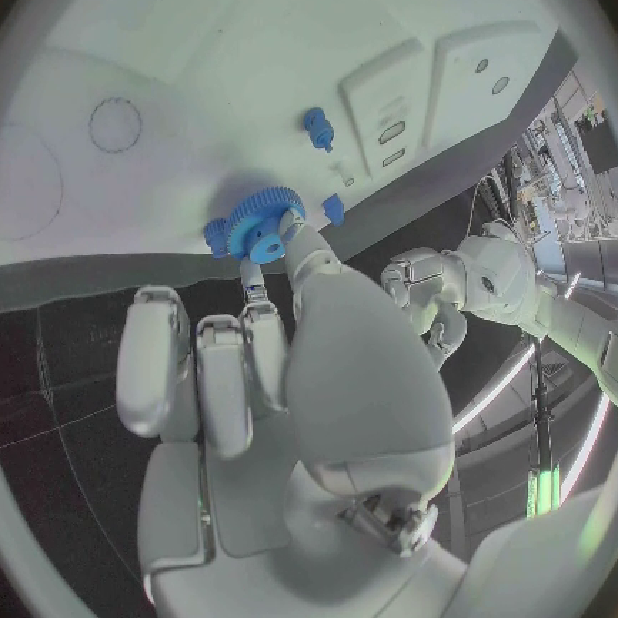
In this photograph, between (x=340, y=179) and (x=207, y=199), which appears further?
(x=340, y=179)

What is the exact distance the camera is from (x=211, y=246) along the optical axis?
0.14m

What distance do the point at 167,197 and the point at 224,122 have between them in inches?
2.11

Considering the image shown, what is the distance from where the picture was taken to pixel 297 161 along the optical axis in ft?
0.41

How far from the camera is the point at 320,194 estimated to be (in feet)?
0.61

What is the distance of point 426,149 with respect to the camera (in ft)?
0.53

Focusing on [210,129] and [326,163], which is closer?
[210,129]

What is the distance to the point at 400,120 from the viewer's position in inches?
4.18

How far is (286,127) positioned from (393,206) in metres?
0.30

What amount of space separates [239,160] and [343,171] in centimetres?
9.1

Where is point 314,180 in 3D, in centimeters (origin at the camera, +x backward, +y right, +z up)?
(-15.7, 0.5, 9.2)

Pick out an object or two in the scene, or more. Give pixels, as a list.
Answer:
- gear (261, 221)

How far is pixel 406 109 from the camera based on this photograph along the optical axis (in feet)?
0.32

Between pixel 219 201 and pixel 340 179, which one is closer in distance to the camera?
pixel 219 201

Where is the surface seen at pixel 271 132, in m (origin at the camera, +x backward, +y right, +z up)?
(-0.091, -0.021, 0.082)

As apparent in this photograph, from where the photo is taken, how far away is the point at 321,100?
83 millimetres

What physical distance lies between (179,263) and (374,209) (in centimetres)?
29.5

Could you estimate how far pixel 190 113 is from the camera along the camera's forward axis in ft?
0.19
